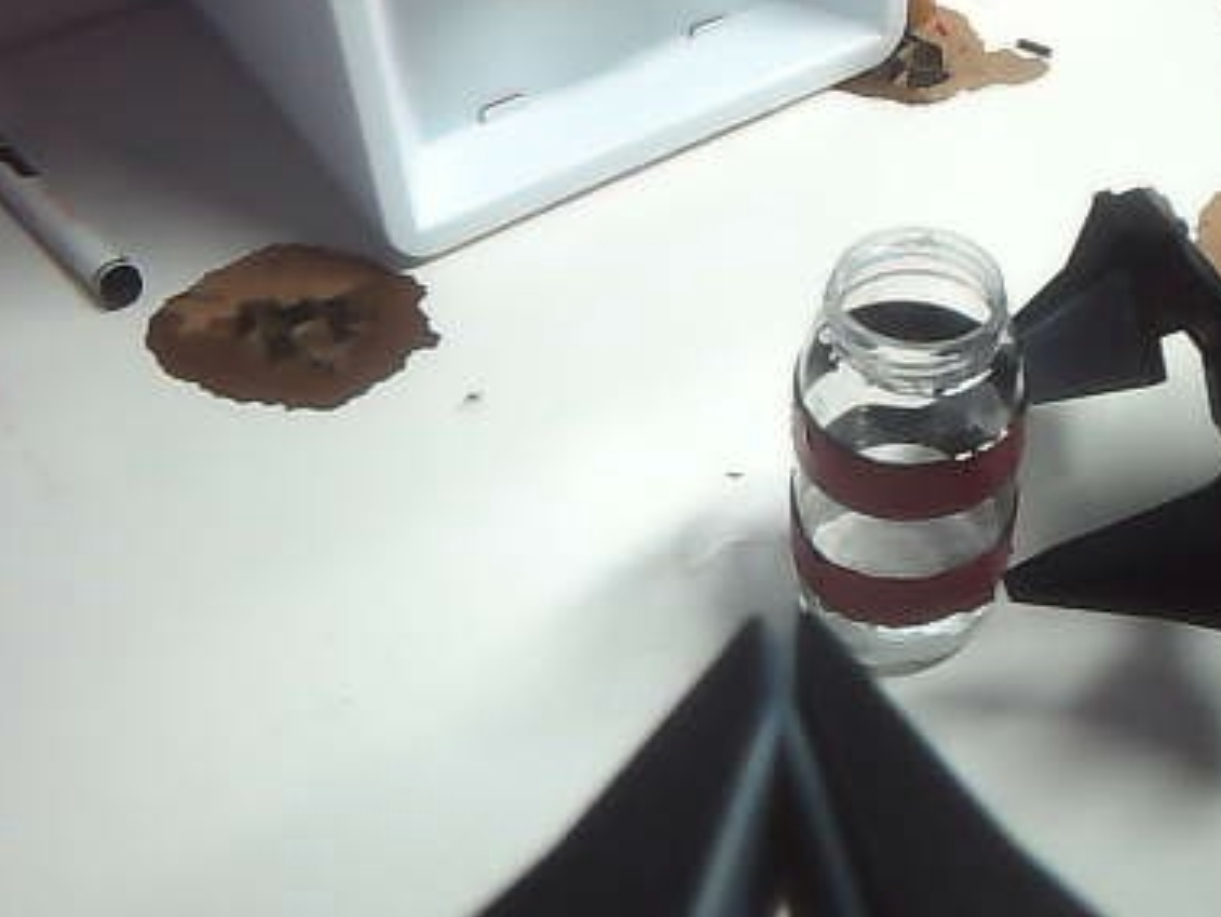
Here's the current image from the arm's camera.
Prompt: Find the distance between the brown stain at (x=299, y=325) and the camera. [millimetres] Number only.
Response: 551

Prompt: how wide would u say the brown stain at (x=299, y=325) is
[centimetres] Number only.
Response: 10.6

